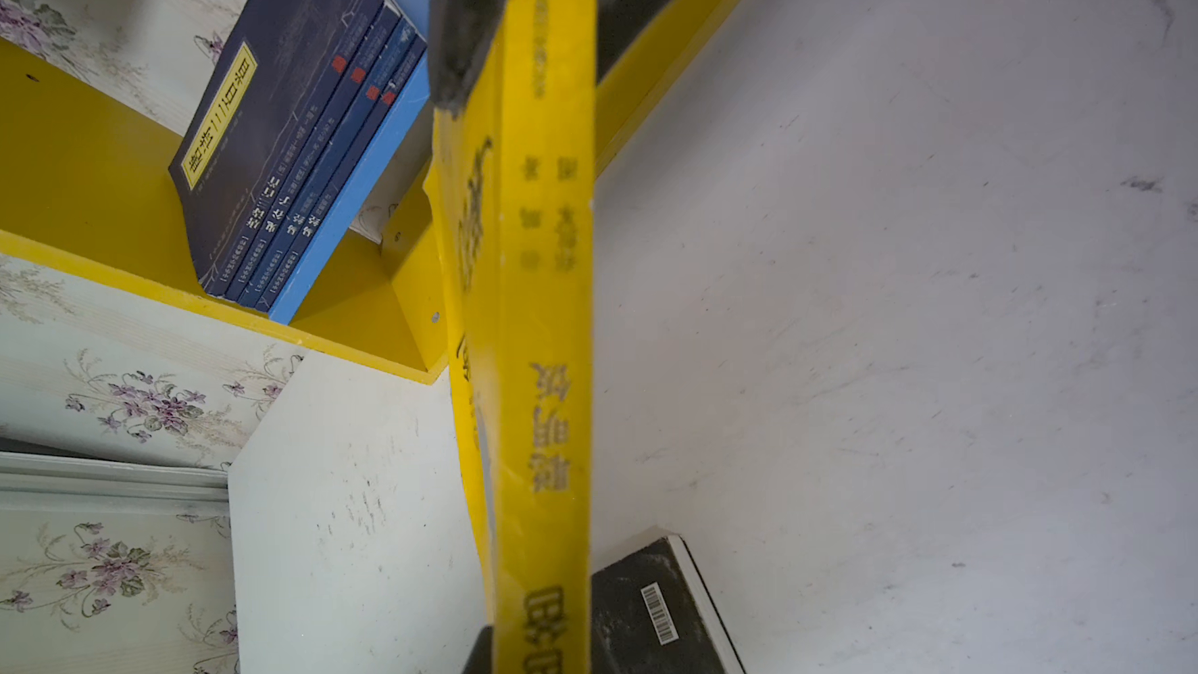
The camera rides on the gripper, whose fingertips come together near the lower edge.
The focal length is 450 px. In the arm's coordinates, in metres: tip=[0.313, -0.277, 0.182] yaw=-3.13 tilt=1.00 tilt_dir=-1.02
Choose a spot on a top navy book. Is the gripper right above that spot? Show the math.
Top navy book: at (281, 45)
Spot straight below the gripper: (754, 602)
Error right in the image ~ -0.163 m
Error up in the image ~ 0.281 m
Image right, in the arm's axes = (cos(yaw), sin(yaw)) = (cos(-3.13), sin(-3.13)) = (-1.000, -0.012)
Image up, in the arm's axes = (-sin(yaw), cos(yaw)) = (0.012, -1.000)
Move = error right * image right + error up * image up = -0.163 * (-1.000, -0.012) + 0.281 * (0.012, -1.000) = (0.166, -0.279) m
New position = tip + move = (0.313, -0.277) + (0.166, -0.279) = (0.479, -0.556) m
Distance to move = sqrt(0.166**2 + (-0.279)**2) = 0.325 m
Lined up (within 0.02 m)? 0.325 >= 0.02, so no
